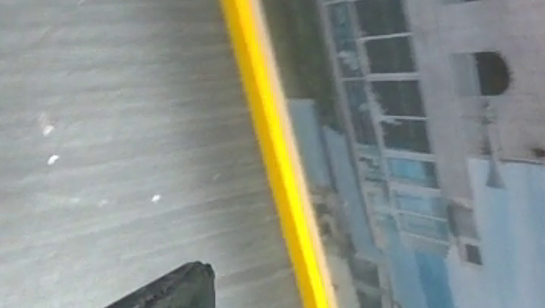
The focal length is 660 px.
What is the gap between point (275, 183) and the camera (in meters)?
0.410

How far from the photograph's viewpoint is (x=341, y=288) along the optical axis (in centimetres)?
39.0

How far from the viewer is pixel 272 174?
1.341 ft

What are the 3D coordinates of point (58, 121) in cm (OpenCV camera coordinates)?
(-10.3, -1.5, 35.3)

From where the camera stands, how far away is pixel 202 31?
388 mm

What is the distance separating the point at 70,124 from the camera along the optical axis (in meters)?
0.357

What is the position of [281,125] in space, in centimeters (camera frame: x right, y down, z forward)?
(0.7, -1.6, 39.2)

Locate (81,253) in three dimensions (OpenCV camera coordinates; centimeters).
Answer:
(-9.5, 5.2, 36.1)

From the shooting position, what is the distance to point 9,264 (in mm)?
345

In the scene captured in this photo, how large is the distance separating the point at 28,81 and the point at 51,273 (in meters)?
0.095

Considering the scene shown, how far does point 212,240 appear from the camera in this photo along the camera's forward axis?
397mm

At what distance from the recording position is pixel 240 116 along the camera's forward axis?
403 millimetres

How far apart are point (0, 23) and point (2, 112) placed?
41 mm

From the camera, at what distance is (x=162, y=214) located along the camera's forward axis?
0.381 metres

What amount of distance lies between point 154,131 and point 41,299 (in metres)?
0.102

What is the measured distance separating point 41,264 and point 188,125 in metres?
0.104
